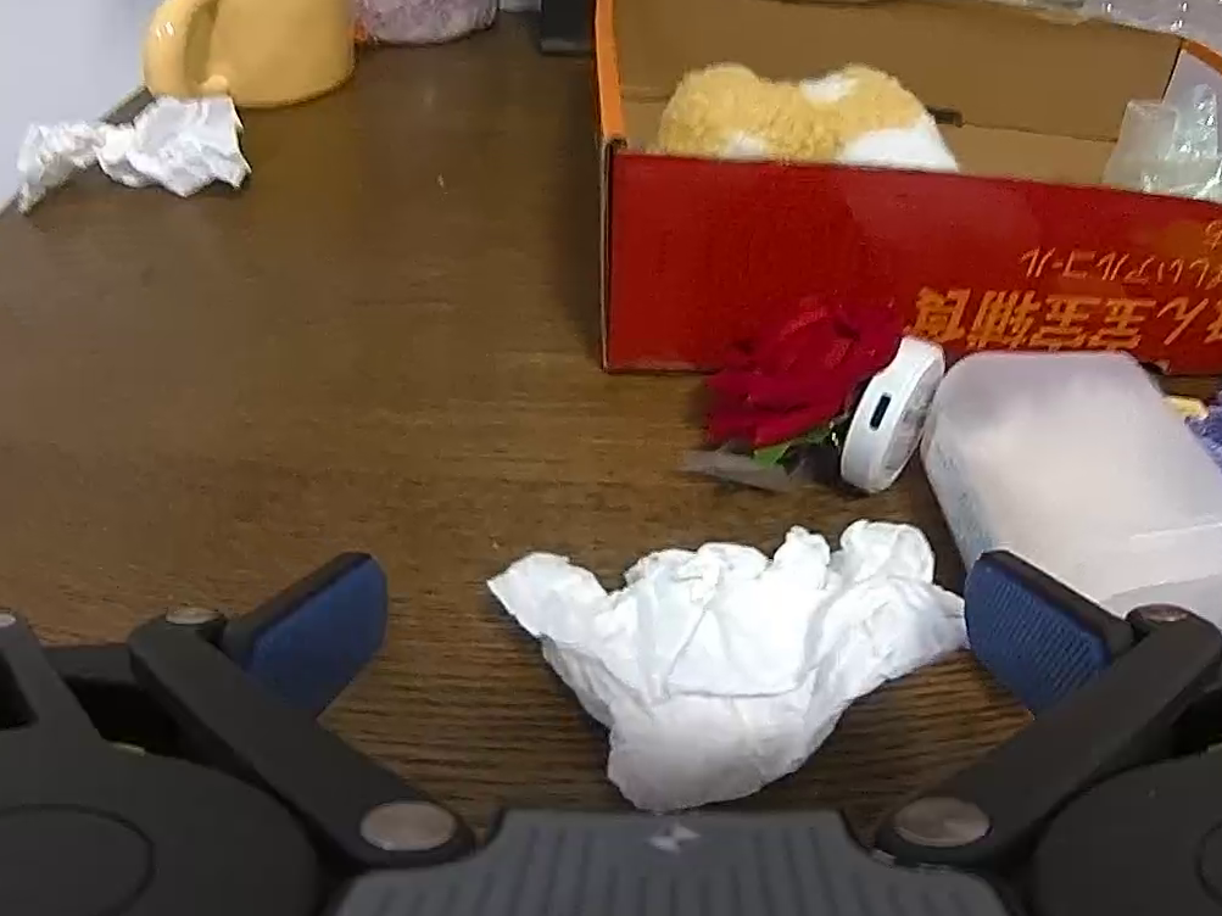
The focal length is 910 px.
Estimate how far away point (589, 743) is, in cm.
16.9
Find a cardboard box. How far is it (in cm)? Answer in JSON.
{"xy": [1010, 253], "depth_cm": 24.7}
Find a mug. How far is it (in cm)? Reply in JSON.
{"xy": [258, 23], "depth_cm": 39.7}
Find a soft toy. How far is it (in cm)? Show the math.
Position in the image: (848, 116)
Endpoints: (666, 104), (934, 120)
Size in the image = √((934 - 666)² + (120 - 104)²) = 268 px
Physical size ≈ 9.6 cm
Depth = focal length × physical size / size in the image = 910 × 9.6 / 268 = 32.6 cm
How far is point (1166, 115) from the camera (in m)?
0.364
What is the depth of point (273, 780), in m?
0.062
